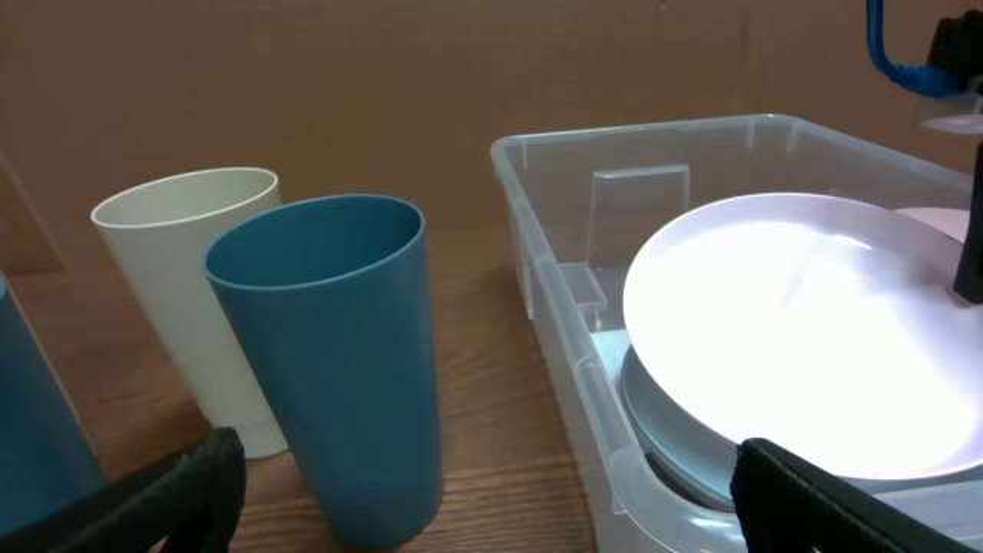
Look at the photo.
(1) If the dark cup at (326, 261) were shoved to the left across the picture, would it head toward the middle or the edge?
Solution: the edge
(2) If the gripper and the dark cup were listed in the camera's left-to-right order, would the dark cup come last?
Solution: no
